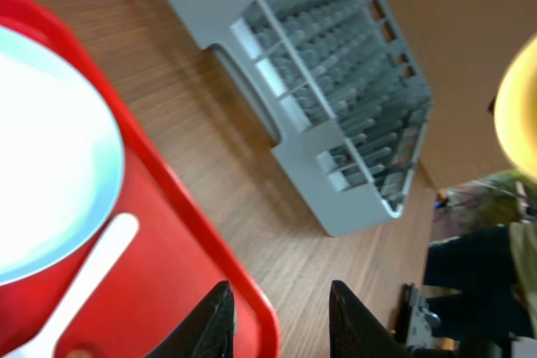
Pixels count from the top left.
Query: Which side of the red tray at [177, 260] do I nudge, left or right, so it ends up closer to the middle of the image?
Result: Left
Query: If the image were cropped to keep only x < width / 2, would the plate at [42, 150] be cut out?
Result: No
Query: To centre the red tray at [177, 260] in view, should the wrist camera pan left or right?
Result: Left
